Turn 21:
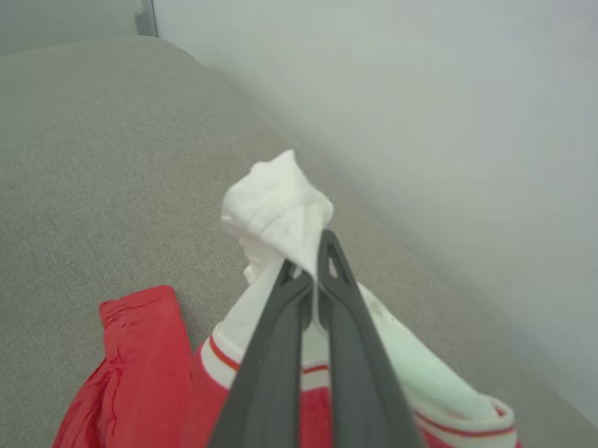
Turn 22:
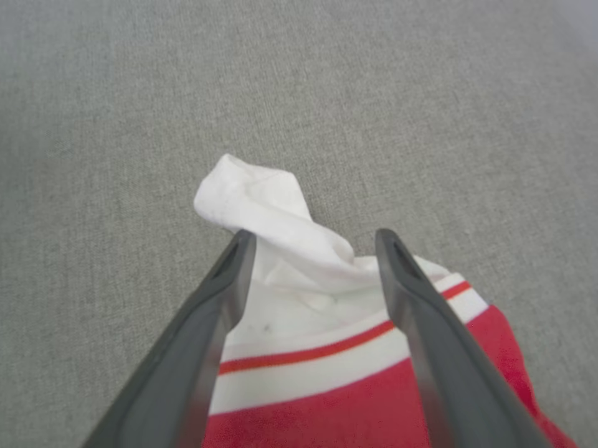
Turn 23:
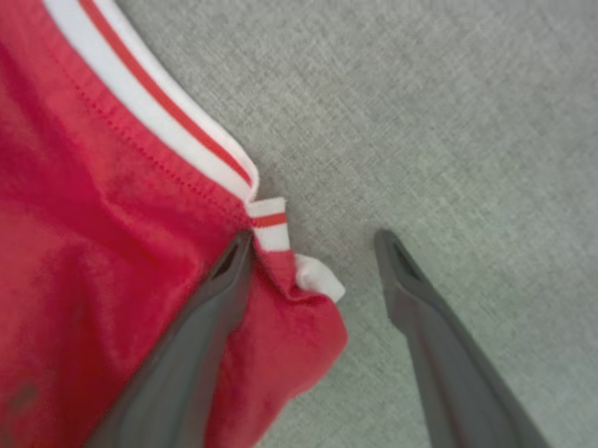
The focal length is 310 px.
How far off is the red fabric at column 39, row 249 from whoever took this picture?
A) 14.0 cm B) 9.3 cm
B)
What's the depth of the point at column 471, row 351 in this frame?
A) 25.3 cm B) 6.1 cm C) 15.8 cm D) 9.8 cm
B)
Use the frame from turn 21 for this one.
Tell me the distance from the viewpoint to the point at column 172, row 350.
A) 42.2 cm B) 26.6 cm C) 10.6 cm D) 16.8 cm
B)
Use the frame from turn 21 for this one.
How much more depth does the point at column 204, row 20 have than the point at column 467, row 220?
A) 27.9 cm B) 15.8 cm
A)
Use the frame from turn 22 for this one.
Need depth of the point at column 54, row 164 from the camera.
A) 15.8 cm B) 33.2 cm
A)
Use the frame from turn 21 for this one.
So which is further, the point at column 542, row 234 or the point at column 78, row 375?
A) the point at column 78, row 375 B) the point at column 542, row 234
B)
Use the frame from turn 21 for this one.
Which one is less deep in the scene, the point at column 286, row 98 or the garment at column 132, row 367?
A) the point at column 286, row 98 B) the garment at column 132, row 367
B)
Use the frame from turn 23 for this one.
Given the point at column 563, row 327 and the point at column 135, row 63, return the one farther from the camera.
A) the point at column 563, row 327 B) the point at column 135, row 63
A)
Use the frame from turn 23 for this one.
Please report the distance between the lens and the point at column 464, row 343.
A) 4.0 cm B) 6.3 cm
B)
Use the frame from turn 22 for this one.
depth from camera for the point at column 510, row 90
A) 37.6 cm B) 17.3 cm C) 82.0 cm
B)
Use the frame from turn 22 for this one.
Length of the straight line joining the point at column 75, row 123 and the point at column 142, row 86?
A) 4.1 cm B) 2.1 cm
A)
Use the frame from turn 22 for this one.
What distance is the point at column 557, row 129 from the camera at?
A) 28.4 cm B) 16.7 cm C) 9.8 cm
B)
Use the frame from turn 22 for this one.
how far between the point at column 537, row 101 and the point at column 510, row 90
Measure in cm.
1.8 cm
